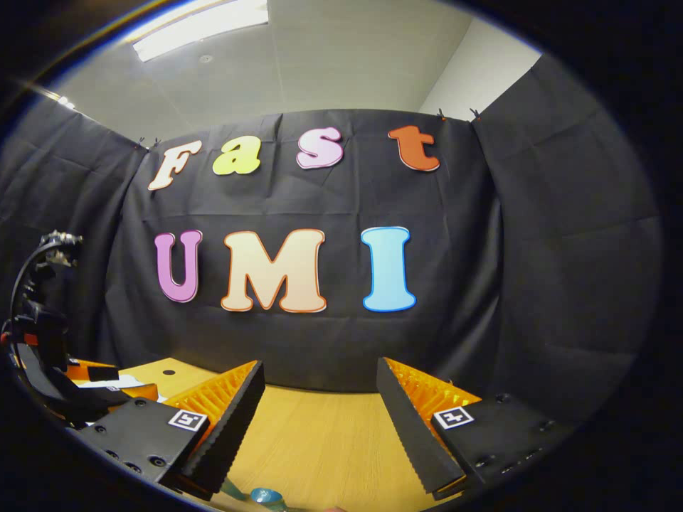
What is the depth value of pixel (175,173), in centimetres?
approx. 85 cm
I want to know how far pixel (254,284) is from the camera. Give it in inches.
approx. 29 in
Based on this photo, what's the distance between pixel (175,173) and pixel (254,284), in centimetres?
approx. 80 cm
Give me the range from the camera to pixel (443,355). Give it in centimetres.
approx. 72 cm
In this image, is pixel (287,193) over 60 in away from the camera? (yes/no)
no
